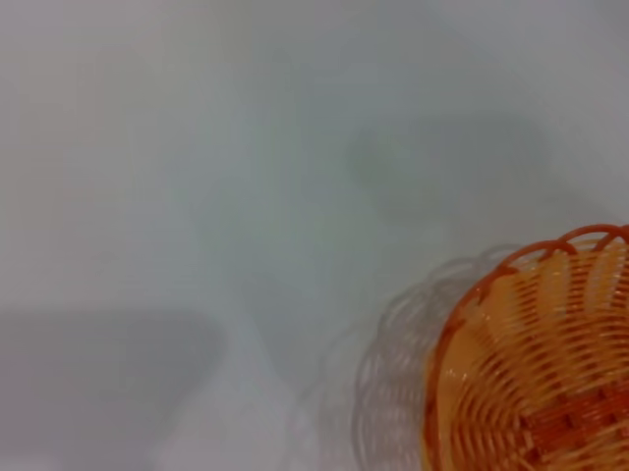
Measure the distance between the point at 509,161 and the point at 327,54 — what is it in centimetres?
11.0

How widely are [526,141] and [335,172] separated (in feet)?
0.361

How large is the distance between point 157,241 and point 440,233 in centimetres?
13.2

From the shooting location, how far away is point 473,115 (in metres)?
0.322

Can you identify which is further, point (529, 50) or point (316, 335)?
point (529, 50)

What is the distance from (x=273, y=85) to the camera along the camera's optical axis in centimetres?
30.0

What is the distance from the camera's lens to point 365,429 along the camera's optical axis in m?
0.244

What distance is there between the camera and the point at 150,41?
0.964ft

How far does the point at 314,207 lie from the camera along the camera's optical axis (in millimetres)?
279

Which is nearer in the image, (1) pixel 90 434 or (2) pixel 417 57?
(1) pixel 90 434

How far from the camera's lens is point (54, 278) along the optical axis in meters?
0.240

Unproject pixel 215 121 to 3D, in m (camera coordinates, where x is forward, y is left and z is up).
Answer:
(0.285, 0.044, 0.056)

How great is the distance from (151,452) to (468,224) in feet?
0.577

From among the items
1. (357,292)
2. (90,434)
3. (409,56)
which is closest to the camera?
(90,434)

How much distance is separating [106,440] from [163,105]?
149mm

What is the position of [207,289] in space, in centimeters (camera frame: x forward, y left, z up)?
(25.2, 4.2, -2.2)

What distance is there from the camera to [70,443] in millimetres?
218

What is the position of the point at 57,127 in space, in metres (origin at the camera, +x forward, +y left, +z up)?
(0.266, 0.110, 0.049)

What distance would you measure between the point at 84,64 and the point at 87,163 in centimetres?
5.3

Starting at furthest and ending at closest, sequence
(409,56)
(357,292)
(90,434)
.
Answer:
(409,56) → (357,292) → (90,434)

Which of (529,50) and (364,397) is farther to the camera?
(529,50)

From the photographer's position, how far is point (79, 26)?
0.288 m

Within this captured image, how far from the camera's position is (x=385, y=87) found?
316 millimetres
